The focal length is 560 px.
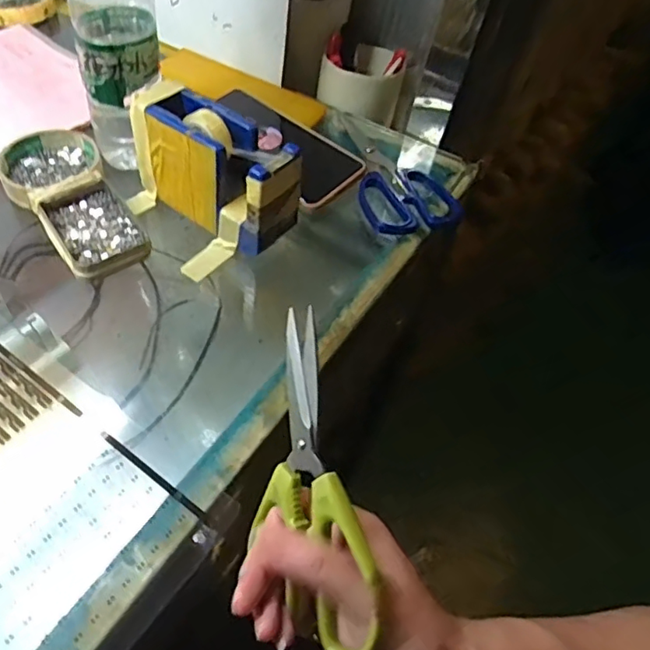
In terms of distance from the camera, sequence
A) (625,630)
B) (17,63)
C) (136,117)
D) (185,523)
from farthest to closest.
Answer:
1. (17,63)
2. (136,117)
3. (625,630)
4. (185,523)

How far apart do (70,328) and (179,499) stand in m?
0.34

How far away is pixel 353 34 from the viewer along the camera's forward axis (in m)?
0.63

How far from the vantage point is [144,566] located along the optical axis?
0.28 metres

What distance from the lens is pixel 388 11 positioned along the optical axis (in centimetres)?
58.4

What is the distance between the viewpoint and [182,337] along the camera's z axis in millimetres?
572

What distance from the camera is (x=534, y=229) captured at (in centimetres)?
185.2

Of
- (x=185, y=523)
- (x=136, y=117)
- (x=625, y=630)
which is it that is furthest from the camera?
(x=136, y=117)

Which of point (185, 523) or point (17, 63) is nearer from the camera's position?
point (185, 523)

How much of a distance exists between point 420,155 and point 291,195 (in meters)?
0.21

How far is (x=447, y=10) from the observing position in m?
0.48

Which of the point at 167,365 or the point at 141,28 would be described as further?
the point at 167,365

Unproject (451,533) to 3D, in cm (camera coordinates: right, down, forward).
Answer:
(25.8, 44.5, 124.9)

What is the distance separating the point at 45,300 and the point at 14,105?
19.8cm

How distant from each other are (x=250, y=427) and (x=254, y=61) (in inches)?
15.77

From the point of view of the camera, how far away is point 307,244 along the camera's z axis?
26.77 inches

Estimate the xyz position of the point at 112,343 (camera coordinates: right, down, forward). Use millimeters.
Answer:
(-224, 20, 564)

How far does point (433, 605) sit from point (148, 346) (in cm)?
38.5

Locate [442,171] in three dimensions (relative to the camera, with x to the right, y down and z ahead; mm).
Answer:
(104, -141, 540)

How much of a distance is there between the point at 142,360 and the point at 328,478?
0.34 metres

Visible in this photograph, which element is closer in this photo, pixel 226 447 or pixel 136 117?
pixel 226 447

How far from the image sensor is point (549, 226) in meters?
1.80

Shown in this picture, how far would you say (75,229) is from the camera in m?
0.42
